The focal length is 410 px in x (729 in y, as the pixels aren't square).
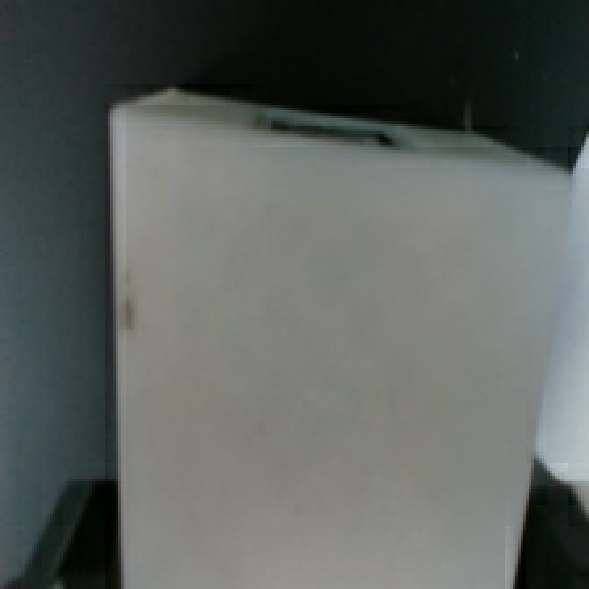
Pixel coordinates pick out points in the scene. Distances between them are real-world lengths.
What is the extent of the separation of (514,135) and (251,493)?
0.214 ft

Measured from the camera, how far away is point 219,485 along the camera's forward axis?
5.1 cm

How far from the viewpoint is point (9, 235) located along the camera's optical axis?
8.4 cm

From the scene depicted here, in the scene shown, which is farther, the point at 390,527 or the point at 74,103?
the point at 74,103

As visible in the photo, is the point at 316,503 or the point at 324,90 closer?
the point at 316,503

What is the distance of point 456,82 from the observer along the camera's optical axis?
8.1 centimetres

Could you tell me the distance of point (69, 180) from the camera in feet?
0.269

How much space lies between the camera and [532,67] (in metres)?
0.081

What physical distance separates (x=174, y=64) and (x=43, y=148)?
2.8 centimetres

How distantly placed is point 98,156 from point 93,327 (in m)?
0.020

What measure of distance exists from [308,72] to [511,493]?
5.3 centimetres

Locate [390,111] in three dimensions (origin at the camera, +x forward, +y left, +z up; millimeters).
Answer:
(81, -18, 20)

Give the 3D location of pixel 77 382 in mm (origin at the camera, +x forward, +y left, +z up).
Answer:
(90, 47, -11)

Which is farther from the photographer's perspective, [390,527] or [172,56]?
[172,56]

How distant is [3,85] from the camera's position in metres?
0.079

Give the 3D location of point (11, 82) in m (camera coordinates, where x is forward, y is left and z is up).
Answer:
(0.079, 0.054, 0.022)

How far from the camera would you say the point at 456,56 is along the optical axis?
8.0 cm

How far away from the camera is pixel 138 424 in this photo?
0.049m

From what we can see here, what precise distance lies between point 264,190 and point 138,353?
1.8 cm

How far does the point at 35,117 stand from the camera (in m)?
0.080
